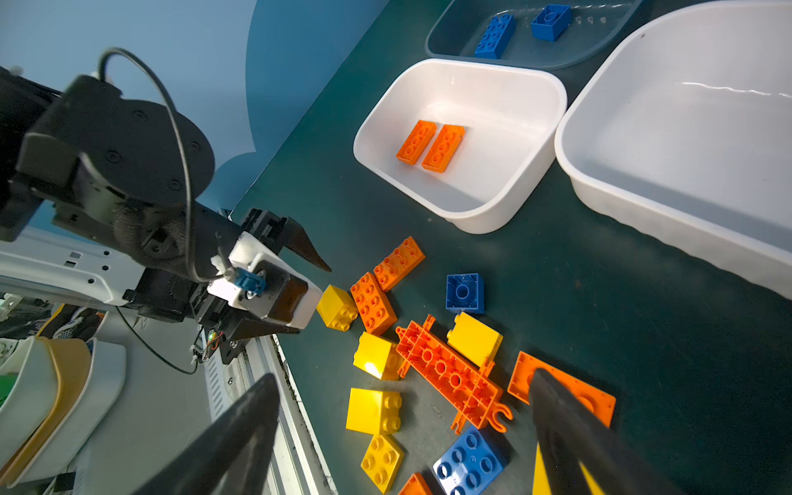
Query: Suppose a lens blur is added that grows stronger with distance from the camera. Which of the small yellow square plastic brick at (336,308) or the orange brick at (598,401) would be less blurred? Answer in JSON.
Result: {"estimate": "the orange brick"}
Query: On which side of the small yellow square plastic brick at (336,308), right or left as the camera sees it, should a brace go so it doesn't tip when the gripper pushes it sideways? Answer in JSON.
Result: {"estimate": "left"}
Query: In Hebrew reading order, which of the small blue brick at (463,286) or the orange brick at (598,401) would be read last? Answer in JSON.
Result: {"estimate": "the small blue brick"}
Query: From the viewpoint of someone facing the lens, which side is the small blue brick at (463,286) on when compared to the small yellow square plastic brick at (336,308), left or right? Answer in JSON.
Result: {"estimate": "left"}
Query: If someone accidentally deleted half the image and the orange brick at (598,401) survived, which half went, right or left? Answer in JSON.
Result: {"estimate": "left"}
Query: Using a depth slice that isolates whichever of the small yellow square plastic brick at (336,308) and the orange brick at (598,401) is nearer, would the slice contain the orange brick at (598,401)? Answer in JSON.
Result: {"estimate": "yes"}
